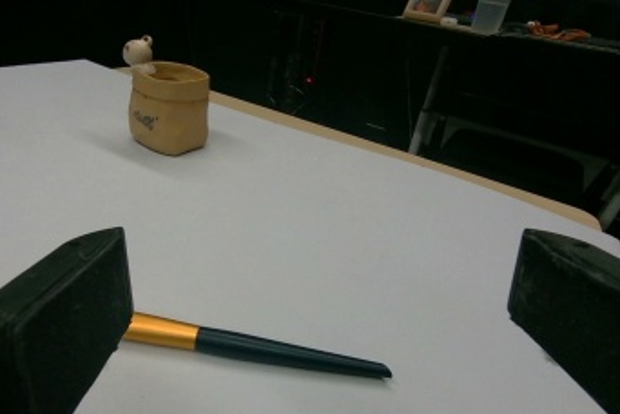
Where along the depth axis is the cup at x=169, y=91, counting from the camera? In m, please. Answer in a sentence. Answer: From the lens, the cup at x=169, y=91 is about 0.368 meters away.
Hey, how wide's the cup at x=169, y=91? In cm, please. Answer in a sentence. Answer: Edge to edge, the cup at x=169, y=91 spans 7.9 centimeters.
